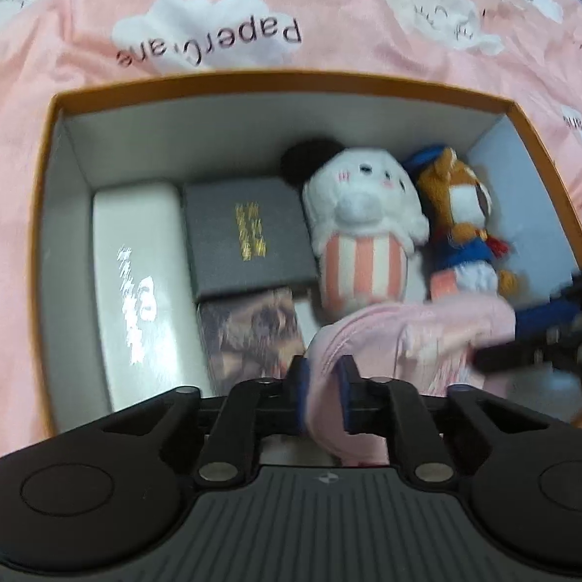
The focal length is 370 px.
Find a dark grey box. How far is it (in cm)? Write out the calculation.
Position in the image: (247, 227)
Edges: (189, 243), (307, 230)
Apparent size = sqrt((307 - 189)**2 + (243 - 230)**2) = 119 px
Physical size ~ 7.1 cm
Depth = focal length * physical size / apparent size = 370 * 7.1 / 119 = 22.1 cm
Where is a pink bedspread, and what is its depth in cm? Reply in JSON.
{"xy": [247, 11], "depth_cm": 23.2}
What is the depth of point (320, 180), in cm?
21.6
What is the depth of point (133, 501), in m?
0.048
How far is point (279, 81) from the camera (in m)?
0.169
